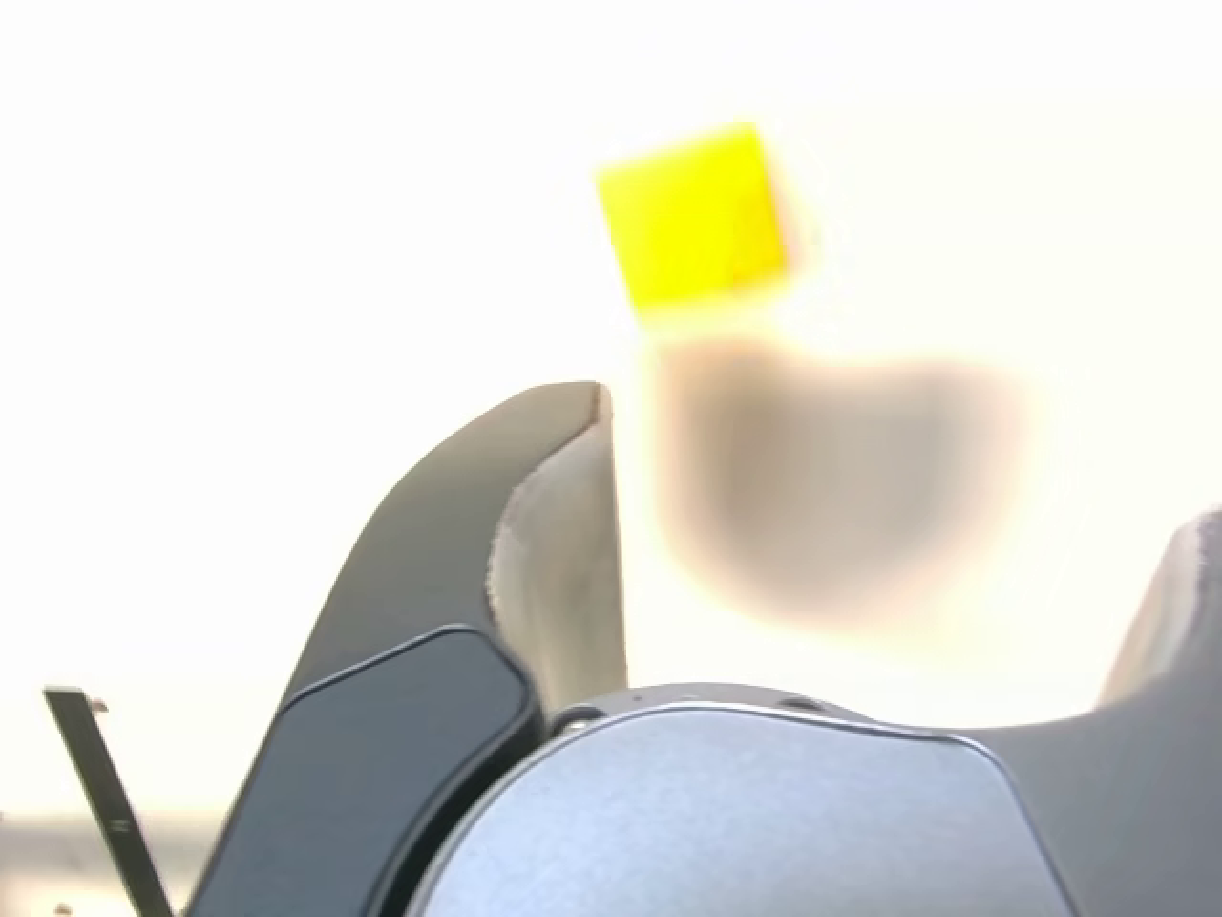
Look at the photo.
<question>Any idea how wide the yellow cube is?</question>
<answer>About 47 millimeters</answer>
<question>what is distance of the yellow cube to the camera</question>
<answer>About 213 millimeters</answer>
